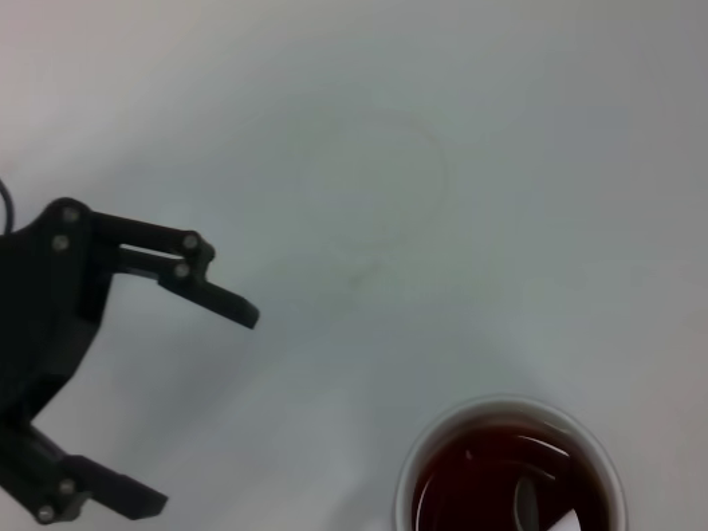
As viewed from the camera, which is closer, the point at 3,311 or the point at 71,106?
the point at 3,311

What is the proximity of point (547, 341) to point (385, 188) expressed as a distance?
121 mm

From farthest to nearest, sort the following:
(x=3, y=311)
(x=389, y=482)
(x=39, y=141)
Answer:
(x=39, y=141) → (x=389, y=482) → (x=3, y=311)

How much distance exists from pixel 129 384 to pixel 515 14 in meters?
0.299

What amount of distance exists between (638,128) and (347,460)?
0.231 m

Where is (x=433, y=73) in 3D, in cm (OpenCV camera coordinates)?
(4.6, -11.1, 46.6)

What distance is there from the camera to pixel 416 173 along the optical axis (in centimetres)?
44.1

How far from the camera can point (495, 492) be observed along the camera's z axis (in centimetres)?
35.4

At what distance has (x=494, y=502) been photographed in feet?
1.160

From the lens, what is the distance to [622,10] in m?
0.461

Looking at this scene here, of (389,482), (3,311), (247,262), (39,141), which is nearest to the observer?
(3,311)

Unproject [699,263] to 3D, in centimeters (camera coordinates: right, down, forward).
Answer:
(16.9, -0.1, 39.5)

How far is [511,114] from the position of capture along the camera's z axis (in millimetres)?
446

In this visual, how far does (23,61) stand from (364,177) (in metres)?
0.239

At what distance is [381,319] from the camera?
0.411 meters

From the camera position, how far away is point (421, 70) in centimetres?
46.8

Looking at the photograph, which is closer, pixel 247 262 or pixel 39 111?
pixel 247 262

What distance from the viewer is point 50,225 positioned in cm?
28.0

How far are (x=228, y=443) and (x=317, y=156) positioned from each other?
0.164m

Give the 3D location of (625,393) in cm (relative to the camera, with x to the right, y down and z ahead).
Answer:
(12.7, 6.0, 37.7)

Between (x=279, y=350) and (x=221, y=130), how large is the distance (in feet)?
0.463

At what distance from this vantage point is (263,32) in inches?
19.61

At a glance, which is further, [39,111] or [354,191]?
[39,111]
